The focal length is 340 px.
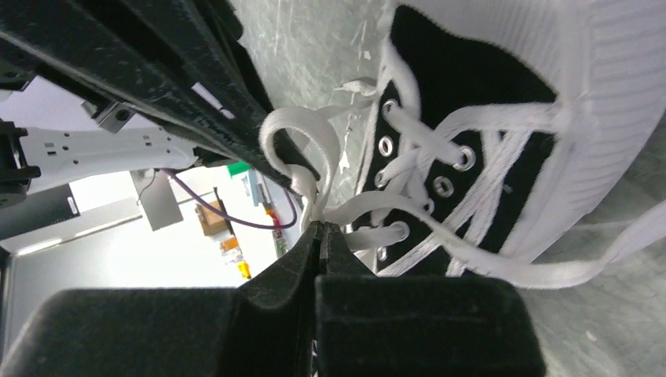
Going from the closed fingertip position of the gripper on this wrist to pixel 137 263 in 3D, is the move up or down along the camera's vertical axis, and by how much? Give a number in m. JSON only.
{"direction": "down", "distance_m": 0.710}

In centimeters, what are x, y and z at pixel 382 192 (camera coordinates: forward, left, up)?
(14.3, -1.8, -0.2)

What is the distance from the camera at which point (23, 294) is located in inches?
123.17

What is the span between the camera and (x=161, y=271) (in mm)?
3205

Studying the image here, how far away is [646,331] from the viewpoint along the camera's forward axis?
12.4cm

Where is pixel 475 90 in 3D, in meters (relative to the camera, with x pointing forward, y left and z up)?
(0.106, -0.042, 0.030)

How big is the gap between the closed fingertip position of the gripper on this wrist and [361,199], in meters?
0.021

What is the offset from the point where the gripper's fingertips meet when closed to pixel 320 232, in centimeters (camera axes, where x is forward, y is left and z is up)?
(-1.9, 0.2, 0.1)

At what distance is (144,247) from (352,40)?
3634mm

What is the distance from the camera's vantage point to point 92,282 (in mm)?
3154

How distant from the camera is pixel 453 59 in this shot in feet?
0.363

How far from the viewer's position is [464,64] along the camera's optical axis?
0.107 meters

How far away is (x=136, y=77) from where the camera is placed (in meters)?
0.099

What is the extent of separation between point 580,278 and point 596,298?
0.123ft

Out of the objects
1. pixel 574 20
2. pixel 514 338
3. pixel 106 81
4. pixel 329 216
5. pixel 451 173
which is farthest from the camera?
pixel 329 216

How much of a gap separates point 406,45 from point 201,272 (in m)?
3.487

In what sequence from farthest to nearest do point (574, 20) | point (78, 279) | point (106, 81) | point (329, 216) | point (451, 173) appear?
1. point (78, 279)
2. point (329, 216)
3. point (451, 173)
4. point (106, 81)
5. point (574, 20)

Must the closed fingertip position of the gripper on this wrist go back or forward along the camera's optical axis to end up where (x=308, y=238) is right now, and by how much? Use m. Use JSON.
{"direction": "back", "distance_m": 0.029}

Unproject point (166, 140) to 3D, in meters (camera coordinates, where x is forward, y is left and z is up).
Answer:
(0.476, 0.243, 0.064)

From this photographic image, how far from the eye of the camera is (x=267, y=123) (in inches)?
4.16

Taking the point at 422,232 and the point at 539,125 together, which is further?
the point at 422,232

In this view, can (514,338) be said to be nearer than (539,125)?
Yes

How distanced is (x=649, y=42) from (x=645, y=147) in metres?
0.041

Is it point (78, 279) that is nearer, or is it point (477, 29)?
point (477, 29)

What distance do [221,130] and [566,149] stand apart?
0.103 m

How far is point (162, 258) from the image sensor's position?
3.244 metres

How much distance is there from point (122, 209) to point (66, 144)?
353.3 centimetres
